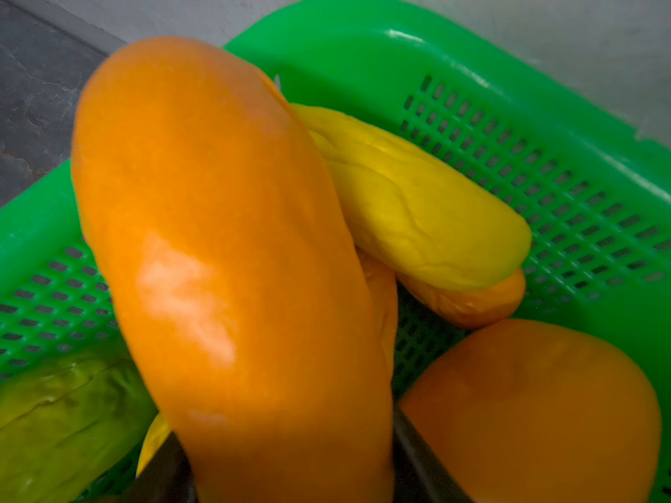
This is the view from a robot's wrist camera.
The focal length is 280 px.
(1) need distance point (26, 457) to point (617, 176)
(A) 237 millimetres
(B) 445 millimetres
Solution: A
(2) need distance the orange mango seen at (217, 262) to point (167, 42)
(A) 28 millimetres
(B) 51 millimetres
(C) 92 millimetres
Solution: B
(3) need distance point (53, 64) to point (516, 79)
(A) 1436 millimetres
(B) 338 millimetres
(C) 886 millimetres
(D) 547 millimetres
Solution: B
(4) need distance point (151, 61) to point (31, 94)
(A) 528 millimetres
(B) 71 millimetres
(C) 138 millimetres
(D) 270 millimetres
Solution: D
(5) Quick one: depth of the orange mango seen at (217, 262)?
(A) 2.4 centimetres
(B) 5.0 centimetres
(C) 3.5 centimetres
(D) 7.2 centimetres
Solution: B
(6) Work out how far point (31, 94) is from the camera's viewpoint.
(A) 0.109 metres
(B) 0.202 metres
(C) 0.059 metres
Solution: B
